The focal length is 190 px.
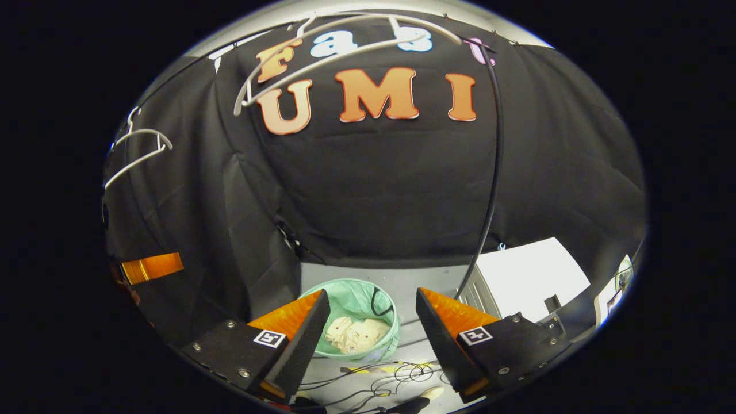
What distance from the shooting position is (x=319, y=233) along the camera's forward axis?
114.4 centimetres

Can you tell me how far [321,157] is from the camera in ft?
2.880

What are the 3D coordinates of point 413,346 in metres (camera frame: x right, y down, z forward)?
(0.252, 0.872, 0.759)

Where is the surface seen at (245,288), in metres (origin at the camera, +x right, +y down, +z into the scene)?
(-0.755, 0.533, 0.838)

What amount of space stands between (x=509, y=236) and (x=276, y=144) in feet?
5.739

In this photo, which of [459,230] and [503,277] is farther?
[459,230]

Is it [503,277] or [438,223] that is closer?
[503,277]

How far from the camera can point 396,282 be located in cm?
121.5

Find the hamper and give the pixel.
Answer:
(387, 336)

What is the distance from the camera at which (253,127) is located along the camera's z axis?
0.784 meters

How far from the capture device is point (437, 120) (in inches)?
29.25

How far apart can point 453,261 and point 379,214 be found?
72.8 cm

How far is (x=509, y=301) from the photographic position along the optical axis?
427 millimetres

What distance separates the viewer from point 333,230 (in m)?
1.113

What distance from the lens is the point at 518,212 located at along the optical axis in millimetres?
1017

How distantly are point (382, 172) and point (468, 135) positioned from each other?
51.3 cm

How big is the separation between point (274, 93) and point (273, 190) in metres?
0.659

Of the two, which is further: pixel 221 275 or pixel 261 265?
pixel 261 265
